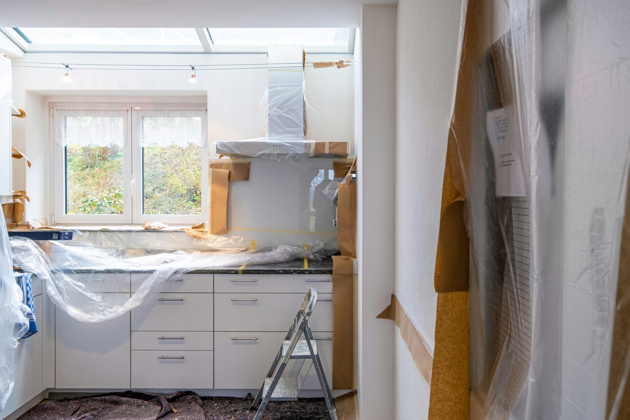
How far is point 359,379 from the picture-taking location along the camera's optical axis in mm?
2146

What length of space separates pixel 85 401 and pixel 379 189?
2.22 metres

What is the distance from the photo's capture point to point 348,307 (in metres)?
2.40

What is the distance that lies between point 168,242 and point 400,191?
2.01 metres

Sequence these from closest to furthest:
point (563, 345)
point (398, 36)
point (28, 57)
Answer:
point (563, 345) → point (398, 36) → point (28, 57)

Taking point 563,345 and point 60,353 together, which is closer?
point 563,345

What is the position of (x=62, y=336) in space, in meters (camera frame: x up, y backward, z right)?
(-0.80, -2.40, -1.60)

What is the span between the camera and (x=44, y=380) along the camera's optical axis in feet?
7.74

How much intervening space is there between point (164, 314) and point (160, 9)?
177 cm

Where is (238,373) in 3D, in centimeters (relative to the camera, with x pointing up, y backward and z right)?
(-105, -241, -49)

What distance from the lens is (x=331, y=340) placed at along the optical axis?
7.90ft

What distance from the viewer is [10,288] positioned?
1903 millimetres

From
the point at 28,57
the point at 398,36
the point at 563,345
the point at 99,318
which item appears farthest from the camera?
the point at 28,57

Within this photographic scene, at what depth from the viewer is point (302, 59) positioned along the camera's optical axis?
2.73 metres

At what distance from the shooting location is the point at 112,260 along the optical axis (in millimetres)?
2562

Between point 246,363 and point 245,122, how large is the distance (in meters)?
1.76

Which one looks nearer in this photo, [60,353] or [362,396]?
[362,396]

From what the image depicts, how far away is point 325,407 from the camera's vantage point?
236 cm

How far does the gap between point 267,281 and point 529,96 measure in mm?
2083

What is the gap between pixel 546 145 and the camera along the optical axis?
49 cm

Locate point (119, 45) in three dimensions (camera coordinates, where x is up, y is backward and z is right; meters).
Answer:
(1.28, -2.94, -1.52)

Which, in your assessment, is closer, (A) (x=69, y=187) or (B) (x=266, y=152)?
(B) (x=266, y=152)

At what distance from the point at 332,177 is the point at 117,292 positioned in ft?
5.53
